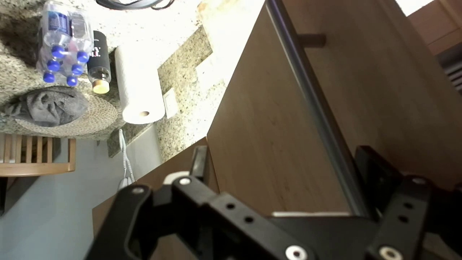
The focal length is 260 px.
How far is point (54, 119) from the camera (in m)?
1.064
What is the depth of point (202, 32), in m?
1.038
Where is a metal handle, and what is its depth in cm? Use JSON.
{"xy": [344, 172], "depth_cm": 14.0}
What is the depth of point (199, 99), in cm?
101.9
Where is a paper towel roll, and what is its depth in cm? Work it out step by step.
Location: (140, 91)
Edges: (132, 43), (145, 123)
Size in the image = sqrt((145 - 132)^2 + (123 - 43)^2) = 81 px
Real size: about 32.0 cm
Distance = focal length * real size / size in the image = 260 * 32.0 / 81 = 102.7 cm
